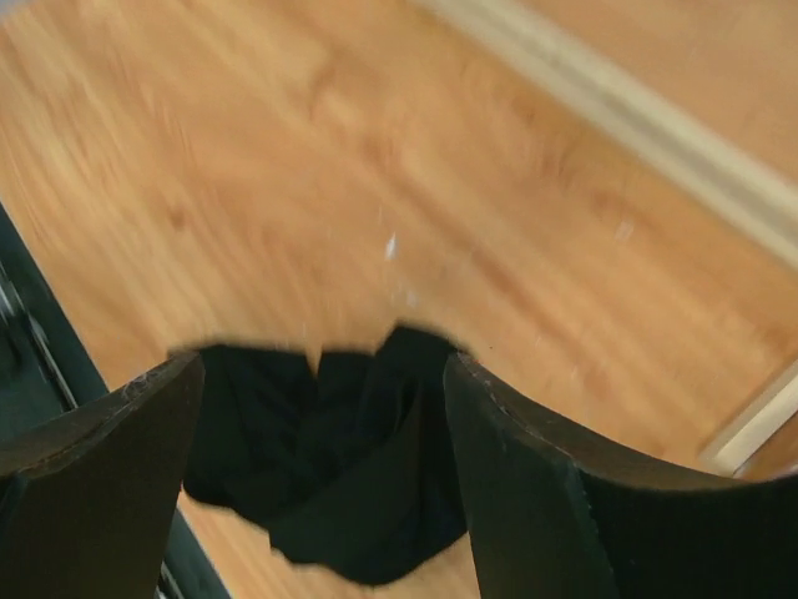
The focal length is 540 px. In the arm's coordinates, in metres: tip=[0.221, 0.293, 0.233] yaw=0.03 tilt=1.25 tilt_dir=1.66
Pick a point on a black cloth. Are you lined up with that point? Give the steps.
Black cloth: pixel (321, 449)
Spot straight below the gripper: (382, 439)
Gap right in the picture: about -0.036 m
Gap up in the picture: about -0.004 m
Picture right, in the arm's axes = (cos(yaw), sin(yaw)) = (cos(0.03), sin(0.03)) = (1.000, 0.030)
Picture up, in the arm's axes = (-sin(yaw), cos(yaw)) = (-0.030, 1.000)
Move = gap right * picture right + gap up * picture up = -0.036 * (1.000, 0.030) + (-0.004) * (-0.030, 1.000) = (-0.036, -0.005) m
Target = tip + move = (0.221, 0.293) + (-0.036, -0.005) = (0.185, 0.288) m
Distance to move = sqrt((-0.036)^2 + (-0.005)^2) = 0.036 m
Lined up (within 0.02 m)? 0.036 >= 0.02, so no
